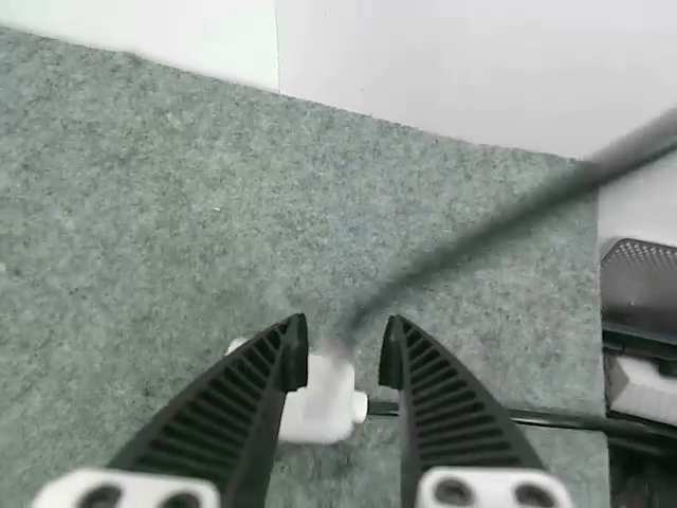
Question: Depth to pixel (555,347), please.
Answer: Maybe 0.228 meters.

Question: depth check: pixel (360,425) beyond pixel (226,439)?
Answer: Yes

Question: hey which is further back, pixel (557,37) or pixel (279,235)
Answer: pixel (557,37)

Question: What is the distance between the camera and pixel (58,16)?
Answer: Close to 0.354 meters.

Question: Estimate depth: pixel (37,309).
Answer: Its depth is about 0.224 meters.

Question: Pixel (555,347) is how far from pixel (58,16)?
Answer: Estimated: 0.405 meters.

